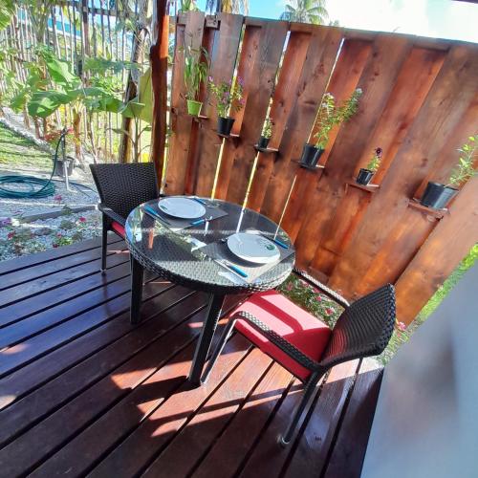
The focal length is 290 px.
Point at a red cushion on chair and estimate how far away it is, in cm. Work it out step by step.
Position in the image: (285, 328)
Endpoints: (246, 301), (321, 355)
Size in pixels = sqrt((321 - 246)^2 + (355 - 301)^2) = 92 px
Actual size: about 45.3 cm
Depth = focal length * actual size / size in pixels = 290 * 45.3 / 92 = 142.8 cm
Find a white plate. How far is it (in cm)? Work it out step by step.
Position in the image: (253, 248)
Endpoints: (228, 240), (279, 256)
Size in pixels = sqrt((279 - 228)^2 + (256 - 240)^2) = 53 px
Actual size: about 25.6 cm
Depth = focal length * actual size / size in pixels = 290 * 25.6 / 53 = 140.1 cm
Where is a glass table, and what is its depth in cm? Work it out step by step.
Position in the image: (200, 263)
Endpoints: (131, 259), (293, 263)
Size in pixels = sqrt((293 - 131)^2 + (263 - 259)^2) = 162 px
Actual size: about 72.4 cm
Depth = focal length * actual size / size in pixels = 290 * 72.4 / 162 = 129.6 cm
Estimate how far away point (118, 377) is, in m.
1.387
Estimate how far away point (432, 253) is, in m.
1.727
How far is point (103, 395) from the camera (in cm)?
130.7
